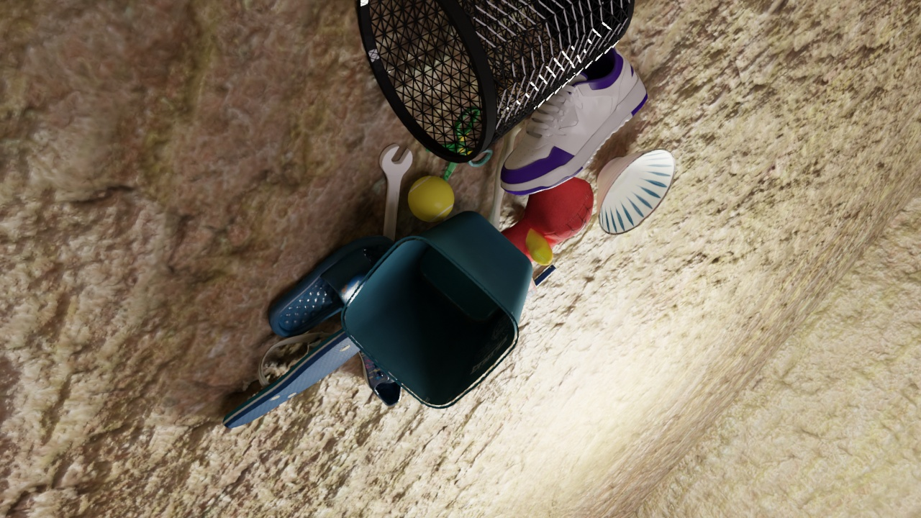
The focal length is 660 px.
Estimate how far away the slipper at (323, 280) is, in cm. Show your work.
Edge pixels: (274, 333), (388, 238)
True span across the line of sight ≈ 21.3 cm
Span in the image = √((388 − 274)² + (333 − 238)²) = 148 px
Depth = focal length × true span ÷ span in the image = 660 × 21.3 ÷ 148 = 95.0 cm
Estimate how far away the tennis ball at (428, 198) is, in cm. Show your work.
Edge pixels: (407, 198), (454, 198)
True span across the line of sight ≈ 6.7 cm
Span in the image = 454 − 407 = 47 px
Depth = focal length × true span ÷ span in the image = 660 × 6.7 ÷ 47 = 94.1 cm
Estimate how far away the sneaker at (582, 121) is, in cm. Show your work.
Edge pixels: (506, 191), (632, 66)
True span across the line of sight ≈ 23.6 cm
Span in the image = √((632 − 506)² + (191 − 66)²) = 177 px
Depth = focal length × true span ÷ span in the image = 660 × 23.6 ÷ 177 = 88.0 cm
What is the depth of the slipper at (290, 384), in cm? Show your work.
Edge pixels: (228, 427), (349, 337)
True span across the line of sight ≈ 22.6 cm
Span in the image = √((349 − 228)² + (427 − 337)²) = 151 px
Depth = focal length × true span ÷ span in the image = 660 × 22.6 ÷ 151 = 98.8 cm
